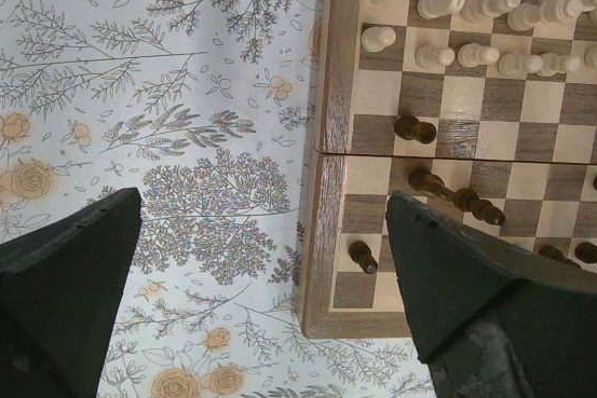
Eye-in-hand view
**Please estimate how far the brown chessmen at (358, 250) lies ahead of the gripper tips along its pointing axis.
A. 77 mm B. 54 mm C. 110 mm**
B. 54 mm

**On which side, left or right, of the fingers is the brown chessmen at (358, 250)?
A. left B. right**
B. right

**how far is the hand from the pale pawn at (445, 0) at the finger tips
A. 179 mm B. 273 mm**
A. 179 mm

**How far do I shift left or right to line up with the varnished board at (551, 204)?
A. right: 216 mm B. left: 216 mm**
A. right: 216 mm

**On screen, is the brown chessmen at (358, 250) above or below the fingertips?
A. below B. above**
A. below

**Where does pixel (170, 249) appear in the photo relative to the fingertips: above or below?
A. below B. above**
A. below

